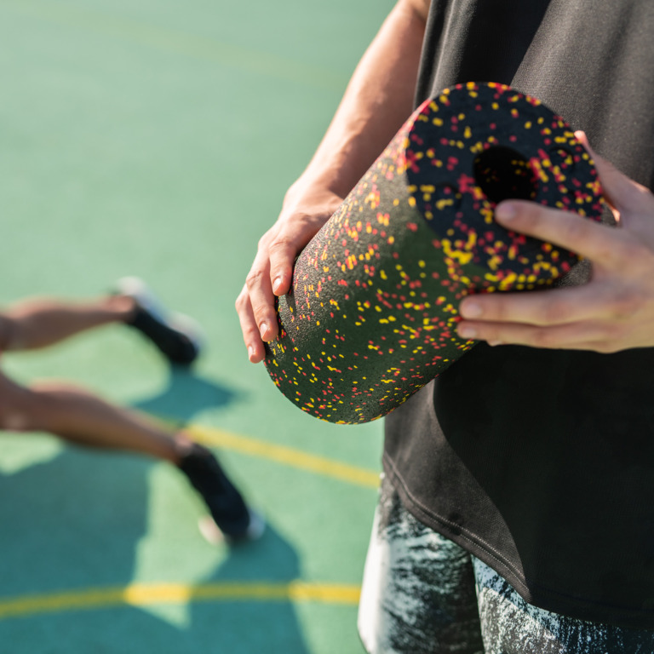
The point at (392, 319) and the black sneaker at pixel (220, 497) differ in depth, and the closer of them is the point at (392, 319).
In the real scene, the point at (399, 25) and the black sneaker at pixel (220, 497) are separated by 1.15 metres, point to point.
Of the two, the point at (356, 343) and the point at (399, 25), the one nearest the camera is the point at (356, 343).
The distance of the point at (94, 526) from the point at (356, 343) is about 1.26 metres.
Seen from the camera, the point at (94, 526) lies at a depth of 2.32 metres.
